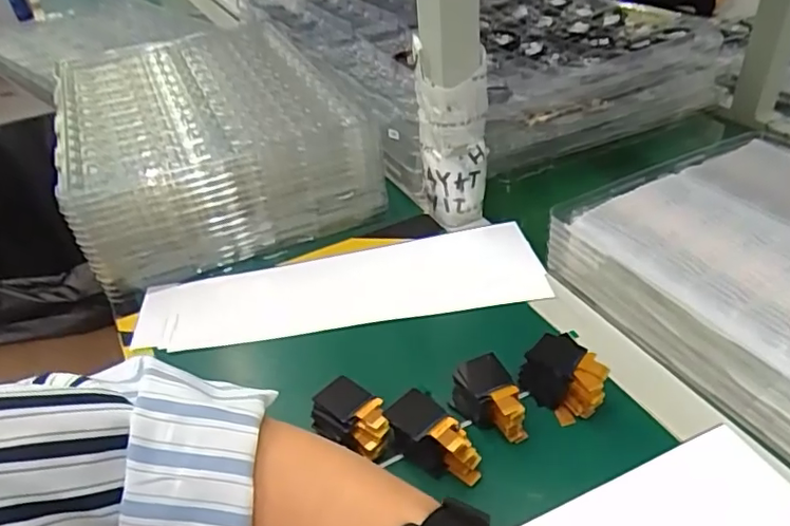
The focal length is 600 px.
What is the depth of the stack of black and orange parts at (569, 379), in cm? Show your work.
Opposite edges: (530, 348), (598, 407)
Physical size: about 6.2 cm
Size in the image = sqrt((598 - 530)^2 + (407 - 348)^2) = 90 px
Depth = focal length * physical size / size in the image = 600 * 6.2 / 90 = 41.3 cm
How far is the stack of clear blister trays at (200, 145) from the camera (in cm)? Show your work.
Opposite edges: (63, 214), (371, 118)
Physical size: about 35.8 cm
Size in the image = sqrt((371 - 63)^2 + (214 - 118)^2) = 323 px
Depth = focal length * physical size / size in the image = 600 * 35.8 / 323 = 66.5 cm
